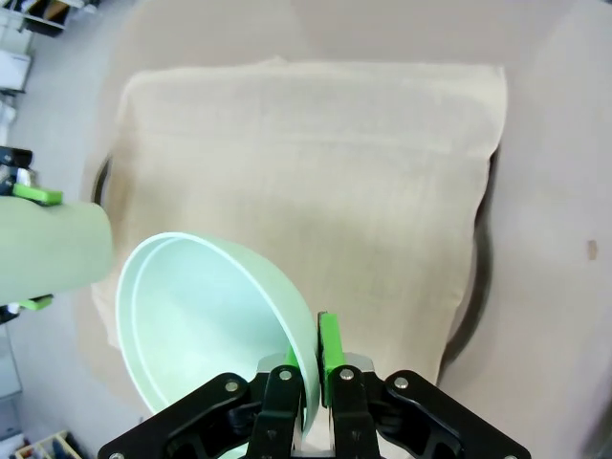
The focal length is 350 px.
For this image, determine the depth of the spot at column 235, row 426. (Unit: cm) Roughly 9.6 cm from the viewpoint.
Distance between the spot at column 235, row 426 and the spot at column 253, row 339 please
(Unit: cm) It's about 7.3 cm.
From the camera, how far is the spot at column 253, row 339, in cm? Close to 16.8 cm.
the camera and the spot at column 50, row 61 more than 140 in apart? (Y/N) N
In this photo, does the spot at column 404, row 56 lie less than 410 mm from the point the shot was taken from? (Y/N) Y
